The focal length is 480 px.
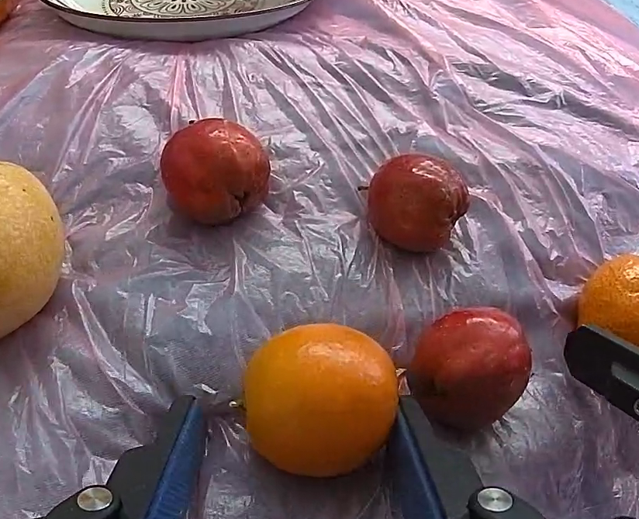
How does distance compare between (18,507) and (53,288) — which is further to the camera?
(53,288)

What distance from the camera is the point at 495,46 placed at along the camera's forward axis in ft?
0.82

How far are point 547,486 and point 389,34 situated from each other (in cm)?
22.5

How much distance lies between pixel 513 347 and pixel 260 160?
0.304 ft

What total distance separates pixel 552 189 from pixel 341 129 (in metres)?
0.09

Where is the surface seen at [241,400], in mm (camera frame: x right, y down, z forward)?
(-19, 36, 115)

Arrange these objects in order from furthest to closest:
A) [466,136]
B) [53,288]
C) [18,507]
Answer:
[466,136] → [53,288] → [18,507]

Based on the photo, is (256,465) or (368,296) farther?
(368,296)

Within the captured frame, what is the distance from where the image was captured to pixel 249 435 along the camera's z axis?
11.2 centimetres

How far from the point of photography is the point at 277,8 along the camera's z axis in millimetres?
228

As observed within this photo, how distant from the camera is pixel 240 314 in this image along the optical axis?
0.13 metres

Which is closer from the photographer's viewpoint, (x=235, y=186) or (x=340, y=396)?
(x=340, y=396)

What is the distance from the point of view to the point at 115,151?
0.523 ft

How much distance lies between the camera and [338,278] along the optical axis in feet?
0.47

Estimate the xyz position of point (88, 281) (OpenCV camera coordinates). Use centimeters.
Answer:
(-6.8, 0.6, 12.8)

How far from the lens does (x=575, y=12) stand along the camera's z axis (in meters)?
0.38

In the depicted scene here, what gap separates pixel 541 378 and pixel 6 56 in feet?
0.90

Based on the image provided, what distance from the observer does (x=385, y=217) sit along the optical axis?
14.9 cm

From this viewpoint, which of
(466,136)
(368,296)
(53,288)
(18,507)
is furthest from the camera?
(466,136)

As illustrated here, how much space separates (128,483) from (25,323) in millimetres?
66

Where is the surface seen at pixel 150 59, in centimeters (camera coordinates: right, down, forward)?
(-7.6, -9.4, 19.7)

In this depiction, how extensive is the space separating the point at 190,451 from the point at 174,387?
0.071 ft

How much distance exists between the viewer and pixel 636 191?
191mm
